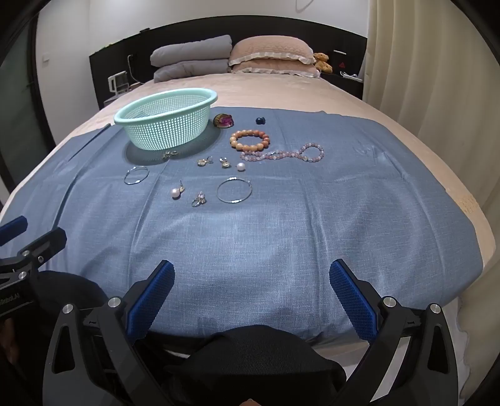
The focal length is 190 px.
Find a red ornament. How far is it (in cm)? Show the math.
Location: (222, 121)
Edge pixels: (212, 121), (233, 121)
Span in the image = 233 - 212 = 21 px
True span ≈ 4.4 cm
Distance = focal length * true span / span in the image = 190 * 4.4 / 21 = 39.8 cm
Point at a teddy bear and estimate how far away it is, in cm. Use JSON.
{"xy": [322, 61], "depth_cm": 129.8}
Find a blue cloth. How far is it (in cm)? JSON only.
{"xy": [281, 219], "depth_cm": 20.8}
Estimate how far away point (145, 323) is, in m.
0.064
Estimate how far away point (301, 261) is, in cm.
17.6
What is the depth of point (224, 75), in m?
1.043
